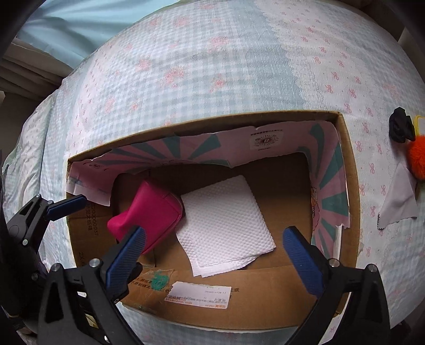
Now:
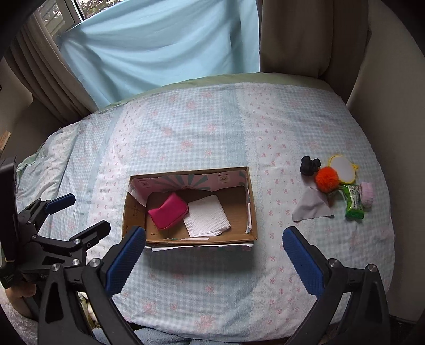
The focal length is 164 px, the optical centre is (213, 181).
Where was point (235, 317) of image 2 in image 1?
out of view
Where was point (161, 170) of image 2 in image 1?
[131, 129]
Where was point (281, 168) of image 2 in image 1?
[362, 119]
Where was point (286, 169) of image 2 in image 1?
[370, 123]
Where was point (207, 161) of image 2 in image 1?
[216, 99]
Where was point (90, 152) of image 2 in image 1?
[59, 125]
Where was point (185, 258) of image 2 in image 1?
hidden
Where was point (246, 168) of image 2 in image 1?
[337, 115]
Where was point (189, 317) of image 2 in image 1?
out of view
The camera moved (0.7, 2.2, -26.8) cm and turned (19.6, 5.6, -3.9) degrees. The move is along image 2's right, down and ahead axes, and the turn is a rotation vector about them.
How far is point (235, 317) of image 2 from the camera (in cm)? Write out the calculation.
Match in image 1: out of view, so can't triangulate
Estimated depth ≈ 30.5 cm
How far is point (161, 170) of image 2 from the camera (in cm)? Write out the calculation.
Match in image 1: (131, 129)
Lens distortion: too large to triangulate
Estimated depth ≈ 52.5 cm
